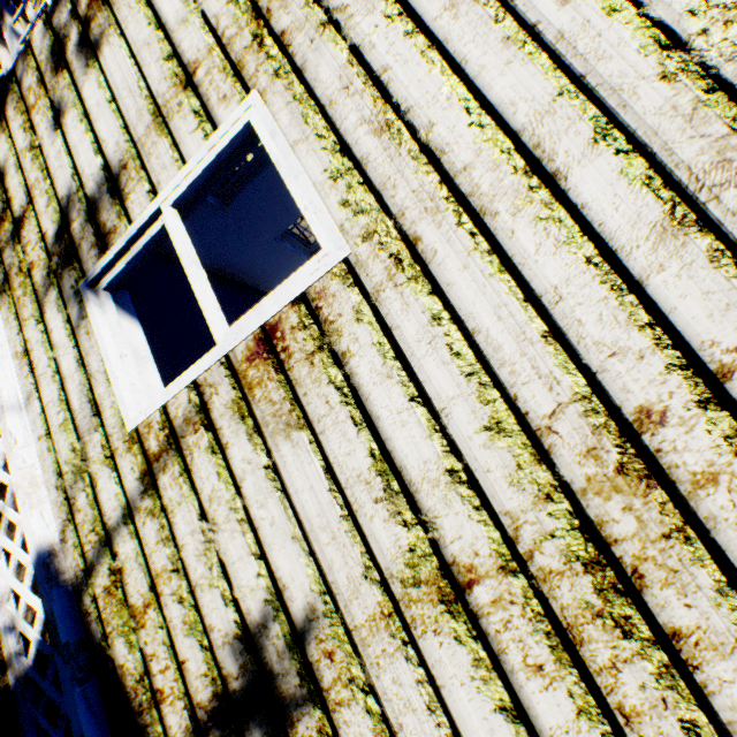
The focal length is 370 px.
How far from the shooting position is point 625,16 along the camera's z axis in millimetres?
1188

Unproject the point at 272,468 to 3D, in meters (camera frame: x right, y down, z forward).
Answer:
(-0.43, 0.45, 1.66)

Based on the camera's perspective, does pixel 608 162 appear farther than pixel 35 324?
No

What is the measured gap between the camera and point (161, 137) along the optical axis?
2.08 meters

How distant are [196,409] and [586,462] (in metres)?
1.71

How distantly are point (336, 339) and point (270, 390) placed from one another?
41 centimetres

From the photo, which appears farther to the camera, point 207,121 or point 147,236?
point 147,236

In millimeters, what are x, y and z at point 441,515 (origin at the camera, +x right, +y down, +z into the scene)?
(266, 535, 1343)

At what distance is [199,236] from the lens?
4875 millimetres

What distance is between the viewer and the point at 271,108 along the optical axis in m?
1.77

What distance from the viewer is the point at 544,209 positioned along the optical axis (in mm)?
1257

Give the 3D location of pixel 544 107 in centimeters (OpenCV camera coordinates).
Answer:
(61, -90, 127)

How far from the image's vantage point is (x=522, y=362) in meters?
1.26

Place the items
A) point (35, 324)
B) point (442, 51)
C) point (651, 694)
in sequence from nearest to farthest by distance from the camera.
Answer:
point (651, 694) < point (442, 51) < point (35, 324)

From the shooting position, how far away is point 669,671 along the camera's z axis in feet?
3.47

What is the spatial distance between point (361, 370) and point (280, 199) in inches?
170

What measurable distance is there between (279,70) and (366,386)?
158 centimetres

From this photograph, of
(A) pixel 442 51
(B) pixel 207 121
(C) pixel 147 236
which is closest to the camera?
(A) pixel 442 51

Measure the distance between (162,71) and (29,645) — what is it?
3975 millimetres

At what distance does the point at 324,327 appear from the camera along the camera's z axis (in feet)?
5.20

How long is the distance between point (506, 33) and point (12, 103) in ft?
11.9

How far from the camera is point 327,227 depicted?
159 centimetres

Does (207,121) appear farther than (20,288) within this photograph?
No
